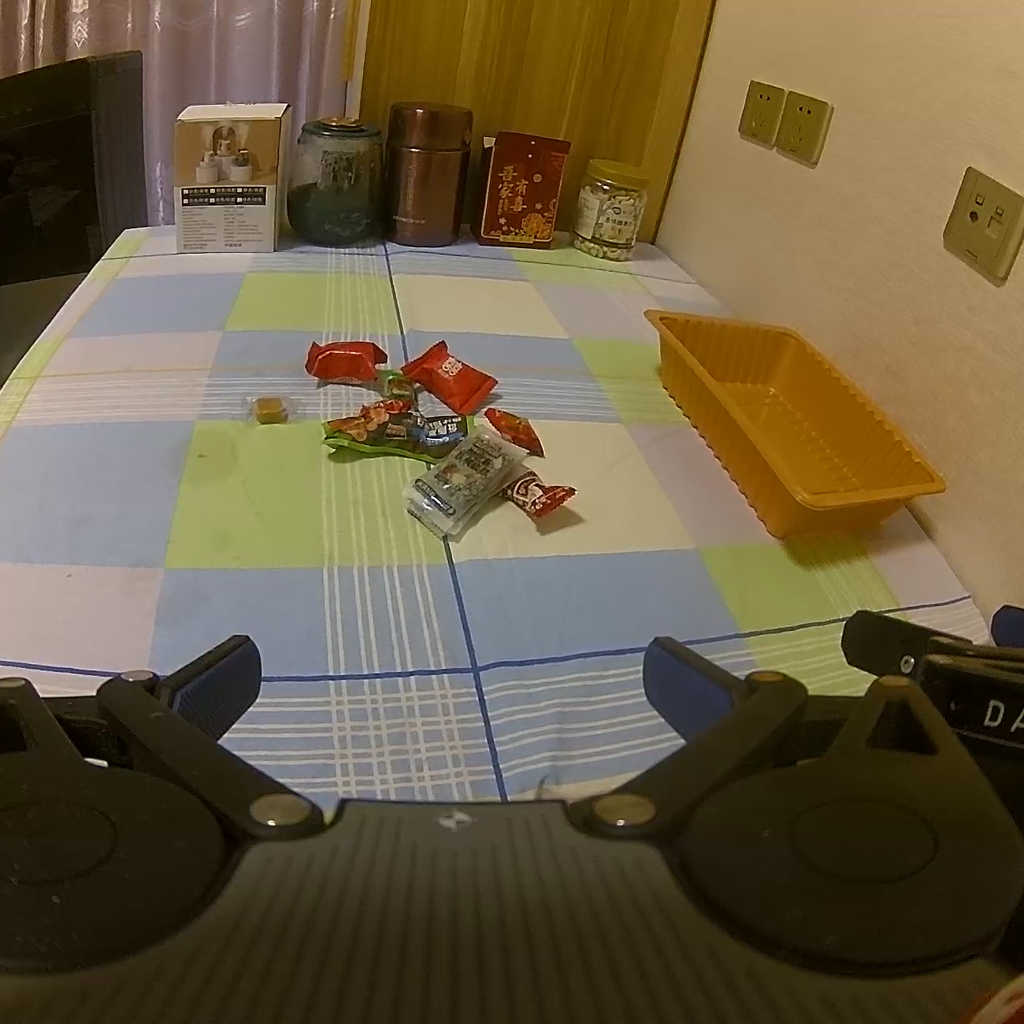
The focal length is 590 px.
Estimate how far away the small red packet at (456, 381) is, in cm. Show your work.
Real span ≈ 6.4 cm
Edges: (420, 355), (482, 401)
Apparent span = sqrt((482 - 420)^2 + (401 - 355)^2) = 77 px
Depth = focal length * real span / apparent span = 590 * 6.4 / 77 = 49.0 cm
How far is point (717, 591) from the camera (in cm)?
36.1
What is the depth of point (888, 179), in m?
0.420
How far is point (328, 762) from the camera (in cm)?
25.5
